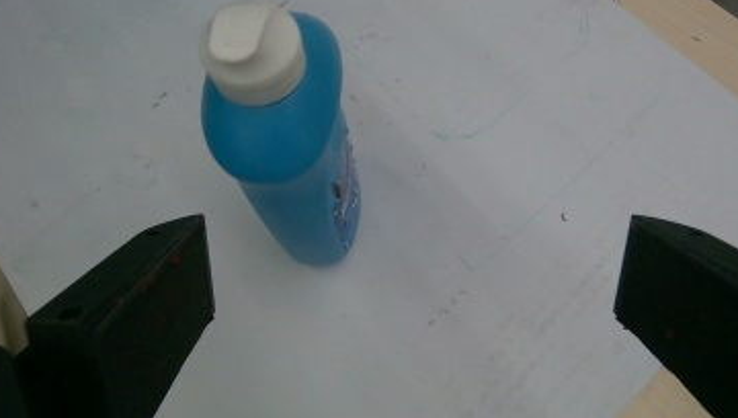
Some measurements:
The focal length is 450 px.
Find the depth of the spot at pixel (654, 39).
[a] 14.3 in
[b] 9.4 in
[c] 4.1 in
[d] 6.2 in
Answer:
[a]
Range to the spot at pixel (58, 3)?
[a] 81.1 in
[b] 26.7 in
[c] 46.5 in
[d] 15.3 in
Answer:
[d]
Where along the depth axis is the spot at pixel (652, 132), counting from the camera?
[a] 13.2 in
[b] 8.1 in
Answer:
[a]
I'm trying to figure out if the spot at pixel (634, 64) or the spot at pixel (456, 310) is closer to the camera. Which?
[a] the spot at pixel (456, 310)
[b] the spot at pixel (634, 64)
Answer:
[a]
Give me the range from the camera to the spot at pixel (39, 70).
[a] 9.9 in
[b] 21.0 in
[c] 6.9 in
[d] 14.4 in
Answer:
[d]
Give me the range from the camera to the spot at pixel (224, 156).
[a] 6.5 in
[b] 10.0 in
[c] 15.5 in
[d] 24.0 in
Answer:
[a]
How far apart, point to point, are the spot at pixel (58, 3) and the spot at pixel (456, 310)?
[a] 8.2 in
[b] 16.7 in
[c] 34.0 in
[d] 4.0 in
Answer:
[b]
